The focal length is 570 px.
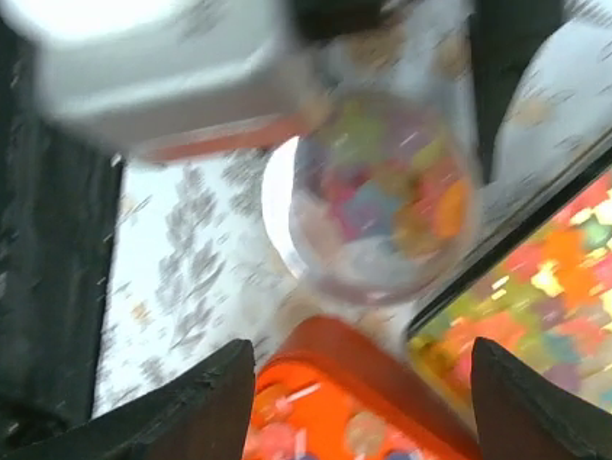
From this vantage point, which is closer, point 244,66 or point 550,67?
point 244,66

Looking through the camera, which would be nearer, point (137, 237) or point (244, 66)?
point (244, 66)

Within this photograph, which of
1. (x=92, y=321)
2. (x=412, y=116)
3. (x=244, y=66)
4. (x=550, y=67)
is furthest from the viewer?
(x=92, y=321)

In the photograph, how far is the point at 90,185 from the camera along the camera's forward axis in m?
0.332

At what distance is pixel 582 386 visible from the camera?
0.853ft

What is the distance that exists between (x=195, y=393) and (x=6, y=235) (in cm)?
29.3

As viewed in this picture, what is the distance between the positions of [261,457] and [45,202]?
0.626 ft

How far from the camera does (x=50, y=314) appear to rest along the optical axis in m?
0.357

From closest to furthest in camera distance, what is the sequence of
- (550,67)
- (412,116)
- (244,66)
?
(244,66)
(412,116)
(550,67)

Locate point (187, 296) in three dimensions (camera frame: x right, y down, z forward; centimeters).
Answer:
(-6.6, 3.8, 32.6)

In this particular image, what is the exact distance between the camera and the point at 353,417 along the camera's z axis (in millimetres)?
306

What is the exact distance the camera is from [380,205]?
0.212 metres

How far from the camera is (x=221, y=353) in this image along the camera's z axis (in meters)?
0.132

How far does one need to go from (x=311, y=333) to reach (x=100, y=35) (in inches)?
8.32

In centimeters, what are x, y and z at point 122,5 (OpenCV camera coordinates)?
(-2.7, -3.3, 9.0)

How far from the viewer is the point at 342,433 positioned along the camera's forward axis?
30.9 cm

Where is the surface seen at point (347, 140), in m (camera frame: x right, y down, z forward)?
(0.015, -0.031, 0.199)

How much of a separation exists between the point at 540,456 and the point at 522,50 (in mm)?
108

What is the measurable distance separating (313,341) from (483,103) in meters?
0.140

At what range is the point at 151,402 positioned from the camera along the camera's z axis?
10.0 cm

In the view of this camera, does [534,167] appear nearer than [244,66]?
No

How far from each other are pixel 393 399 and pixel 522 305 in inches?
3.02

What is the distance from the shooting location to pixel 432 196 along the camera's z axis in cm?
20.3
